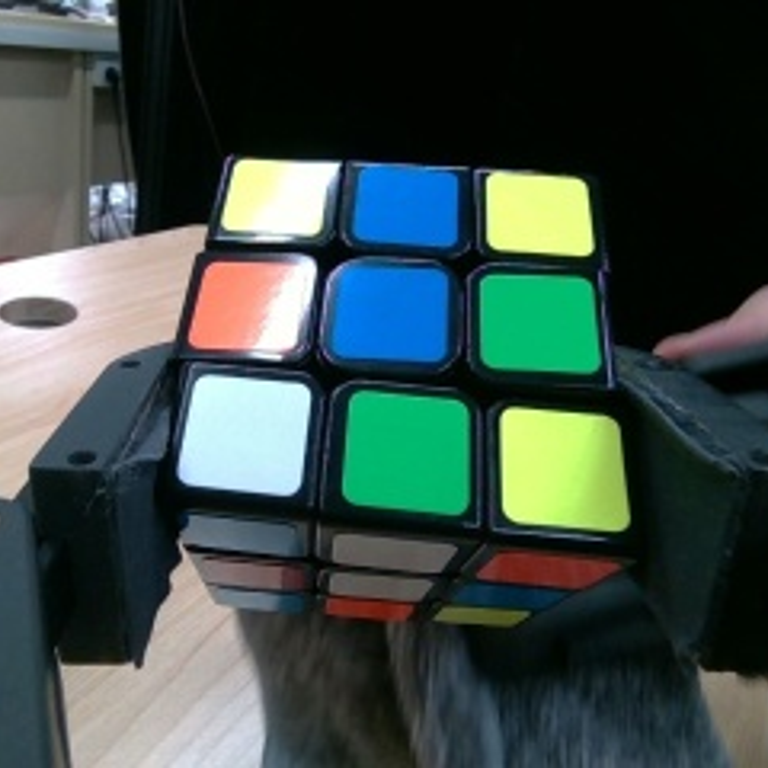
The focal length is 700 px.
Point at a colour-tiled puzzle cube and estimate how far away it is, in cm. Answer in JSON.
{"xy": [398, 468], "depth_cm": 8.3}
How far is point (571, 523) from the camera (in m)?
0.08
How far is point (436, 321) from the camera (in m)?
0.09
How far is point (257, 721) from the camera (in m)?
0.22
